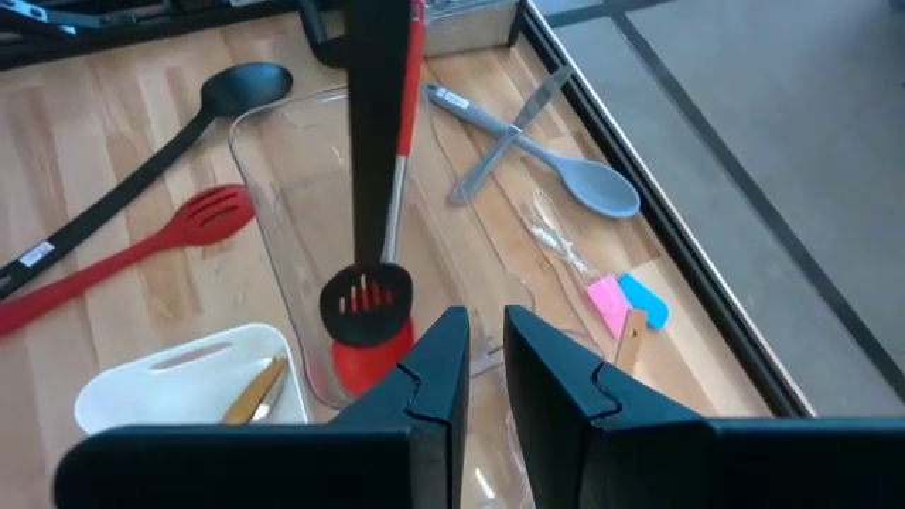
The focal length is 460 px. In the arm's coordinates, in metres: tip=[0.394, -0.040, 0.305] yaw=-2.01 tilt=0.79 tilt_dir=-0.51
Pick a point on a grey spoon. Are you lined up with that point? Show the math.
Grey spoon: at (567, 167)
Spot straight below the gripper: (435, 426)
Offset right in the picture ≈ 0.138 m
Offset up in the picture ≈ 0.261 m
Picture right, in the arm's axes = (cos(yaw), sin(yaw)) = (cos(-2.01), sin(-2.01)) = (-0.425, -0.905)
Picture up, in the arm's axes = (-sin(yaw), cos(yaw)) = (0.905, -0.425)
Move = offset right · picture right + offset up · picture up = 0.138 · (-0.425, -0.905) + 0.261 · (0.905, -0.425) = (0.178, -0.236) m
New position = tip + move = (0.394, -0.040) + (0.178, -0.236) = (0.572, -0.276) m
Length of the move = √(0.178² + (-0.236)²) = 0.296 m
Lined up (within 0.02 m)? 0.296 ≥ 0.02, so no
